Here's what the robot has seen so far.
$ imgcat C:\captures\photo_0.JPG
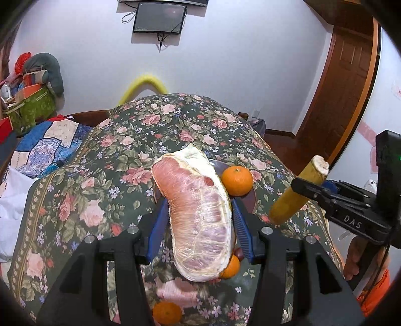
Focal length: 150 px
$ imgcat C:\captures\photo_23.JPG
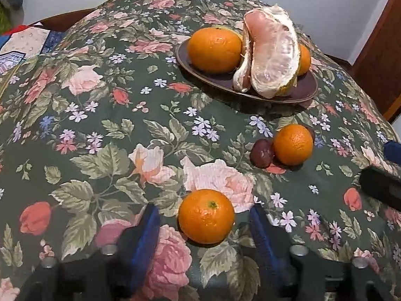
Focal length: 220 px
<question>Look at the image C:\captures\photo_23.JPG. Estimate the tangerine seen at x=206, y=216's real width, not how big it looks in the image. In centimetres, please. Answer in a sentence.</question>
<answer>It's about 3.3 cm across.</answer>
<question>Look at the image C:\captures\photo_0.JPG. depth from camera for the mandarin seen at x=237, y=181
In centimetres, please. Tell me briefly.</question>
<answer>Somewhere near 27.5 cm.</answer>
